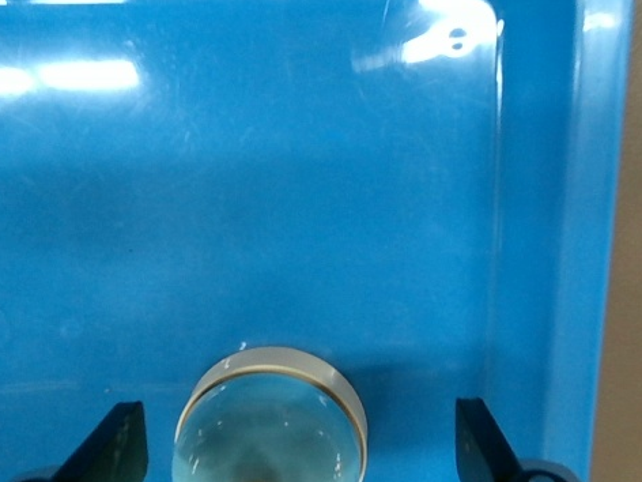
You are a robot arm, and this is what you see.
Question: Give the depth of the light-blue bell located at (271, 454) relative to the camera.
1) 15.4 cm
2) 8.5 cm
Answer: 1

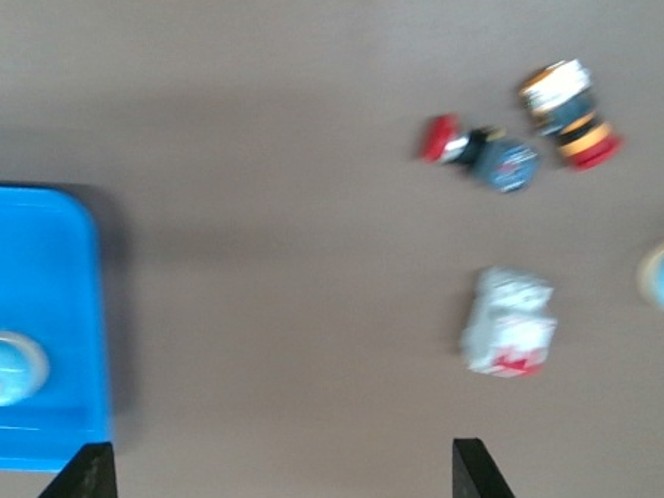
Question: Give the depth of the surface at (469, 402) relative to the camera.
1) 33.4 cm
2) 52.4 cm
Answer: 2

